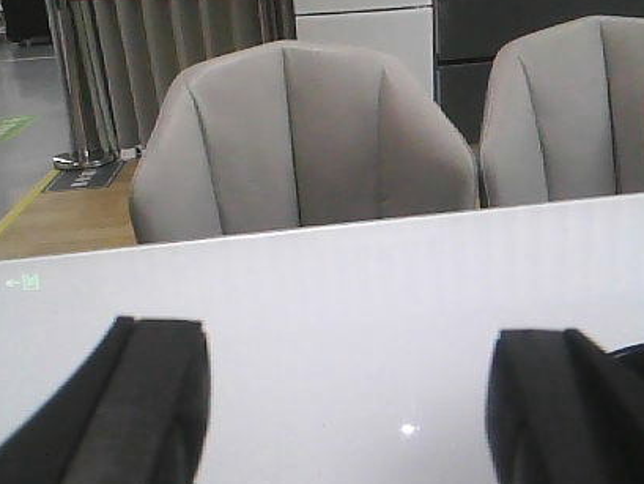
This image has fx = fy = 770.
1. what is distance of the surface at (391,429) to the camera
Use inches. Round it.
21 inches
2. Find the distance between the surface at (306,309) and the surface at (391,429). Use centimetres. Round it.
20 centimetres
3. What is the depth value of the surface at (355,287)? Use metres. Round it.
0.75 metres
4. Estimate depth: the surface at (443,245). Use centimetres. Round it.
83 centimetres
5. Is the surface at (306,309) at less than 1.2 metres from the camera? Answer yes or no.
Yes
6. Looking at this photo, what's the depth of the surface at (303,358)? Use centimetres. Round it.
64 centimetres
